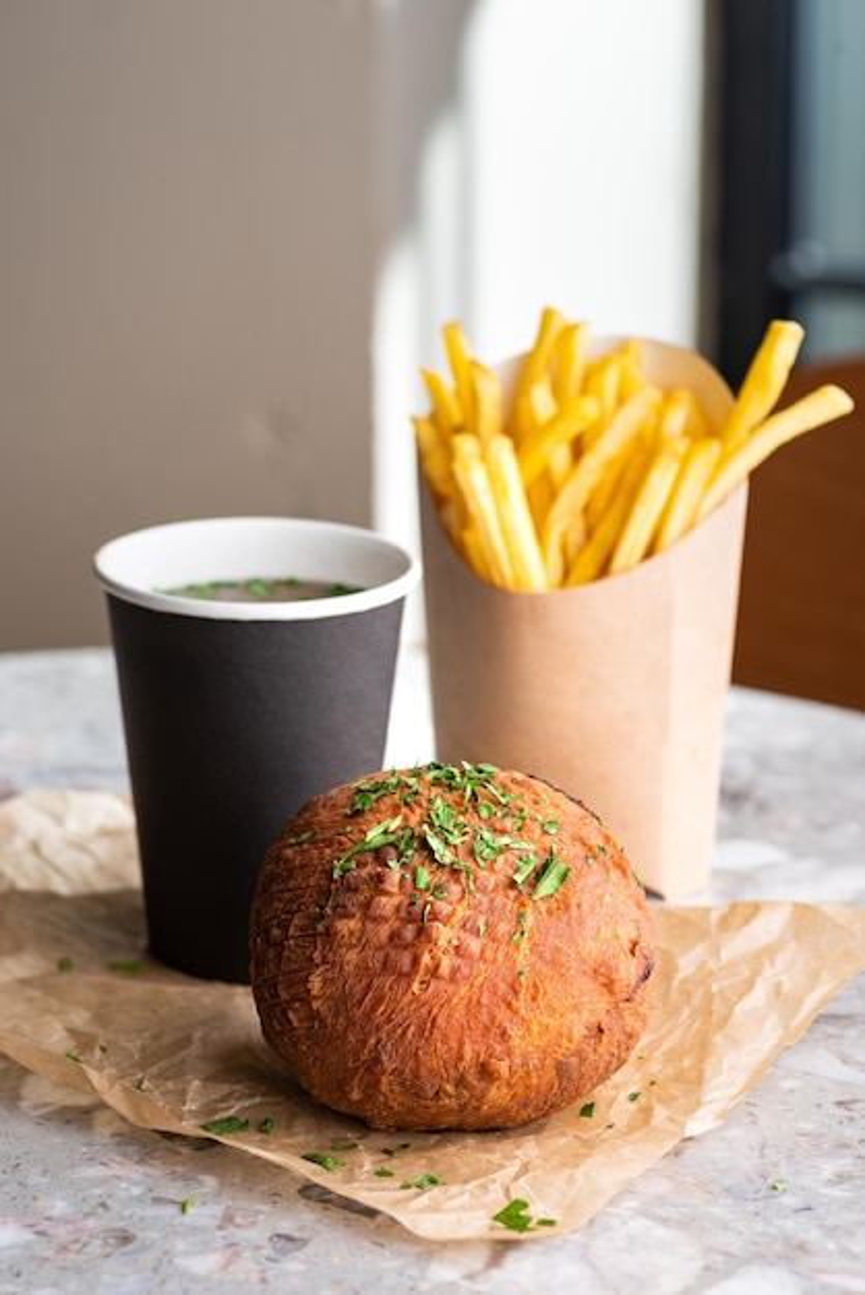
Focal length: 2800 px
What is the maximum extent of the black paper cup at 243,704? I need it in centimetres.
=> About 11.4 cm.
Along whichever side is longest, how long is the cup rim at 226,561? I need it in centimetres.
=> I'd say 8.4 cm.
